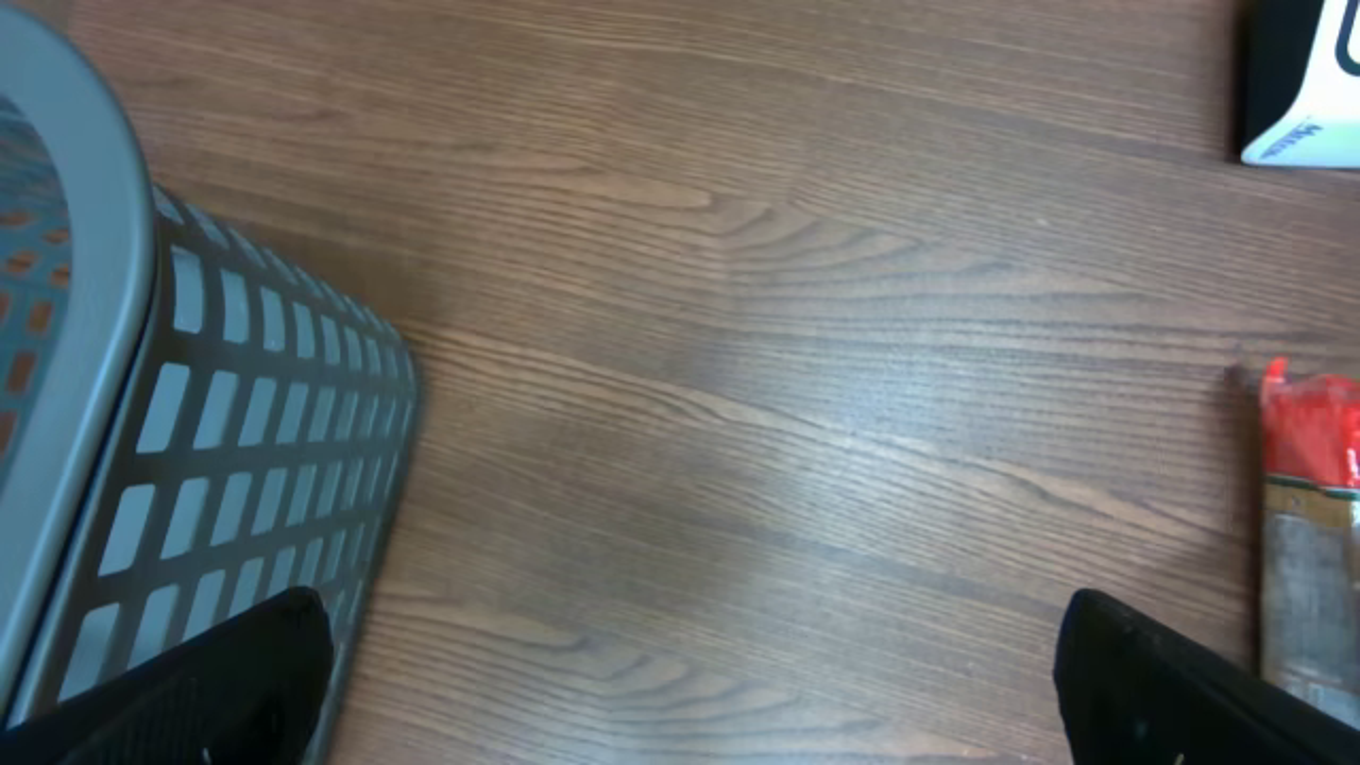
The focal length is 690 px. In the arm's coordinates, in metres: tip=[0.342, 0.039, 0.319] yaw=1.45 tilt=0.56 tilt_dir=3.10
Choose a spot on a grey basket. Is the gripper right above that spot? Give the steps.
Grey basket: pixel (209, 392)
Going straight down, the gripper lands at: (709, 493)
Offset right in the image ≈ -0.156 m
Offset up in the image ≈ 0.041 m
Image right, in the arm's axes = (cos(yaw), sin(yaw)) = (cos(1.45), sin(1.45)) = (0.121, 0.993)
Image up, in the arm's axes = (-sin(yaw), cos(yaw)) = (-0.993, 0.121)
Move = offset right * image right + offset up * image up = -0.156 * (0.121, 0.993) + 0.041 * (-0.993, 0.121) = (-0.060, -0.150) m
Target = tip + move = (0.342, 0.039) + (-0.060, -0.150) = (0.282, -0.111) m
Distance to move = sqrt((-0.060)^2 + (-0.150)^2) = 0.162 m
Lined up (within 0.02 m)? 0.162 >= 0.02, so no
